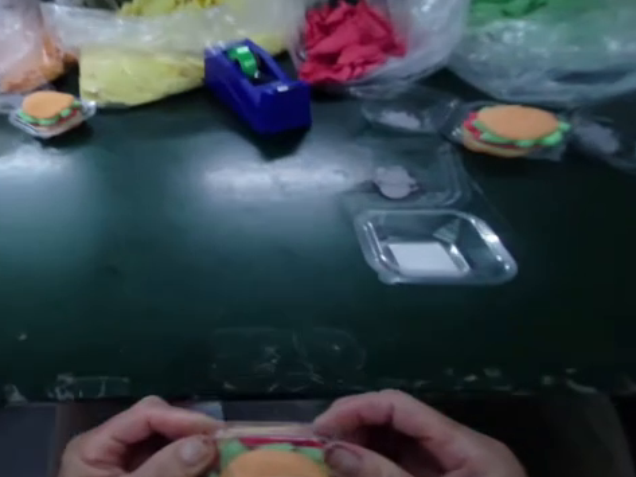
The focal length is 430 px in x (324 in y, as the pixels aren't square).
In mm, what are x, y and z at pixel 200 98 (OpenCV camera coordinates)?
(-148, -248, 541)

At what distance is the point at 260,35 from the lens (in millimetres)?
545

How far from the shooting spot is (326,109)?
52.6 cm

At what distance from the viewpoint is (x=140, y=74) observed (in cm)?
46.0

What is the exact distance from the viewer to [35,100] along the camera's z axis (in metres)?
0.399

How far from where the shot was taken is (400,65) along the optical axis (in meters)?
0.501

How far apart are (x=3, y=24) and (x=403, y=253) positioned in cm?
59.8

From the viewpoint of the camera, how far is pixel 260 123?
1.424ft

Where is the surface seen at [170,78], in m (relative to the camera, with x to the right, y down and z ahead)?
(-0.170, -0.259, 0.476)

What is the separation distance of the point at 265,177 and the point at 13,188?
0.261 m

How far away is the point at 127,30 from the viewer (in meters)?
0.410

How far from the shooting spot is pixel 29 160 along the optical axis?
400 millimetres

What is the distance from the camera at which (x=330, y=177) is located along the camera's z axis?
1.389 feet

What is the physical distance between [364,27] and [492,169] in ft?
0.920

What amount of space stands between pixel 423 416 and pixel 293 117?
1.119 feet

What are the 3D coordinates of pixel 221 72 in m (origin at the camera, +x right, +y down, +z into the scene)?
(-0.101, -0.246, 0.454)
